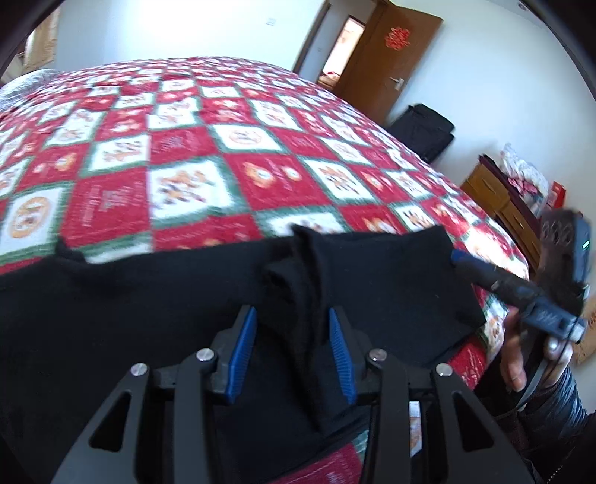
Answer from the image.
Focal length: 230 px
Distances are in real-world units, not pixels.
- Euclidean distance the point at x=329, y=187 to the point at x=165, y=211: 18.2 centimeters.
- nearest to cam (the point at x=165, y=211|the point at x=329, y=187): The point at x=165, y=211.
- closest between the point at x=127, y=192 and the point at x=298, y=280: The point at x=298, y=280.
- the point at x=305, y=338 camera distance: 11.7 centimeters.
- camera proximity the point at x=390, y=115 vs the point at x=409, y=338: The point at x=409, y=338.
- estimated 3D distance, the point at x=127, y=192 to the point at x=409, y=338: 26.6 centimeters.
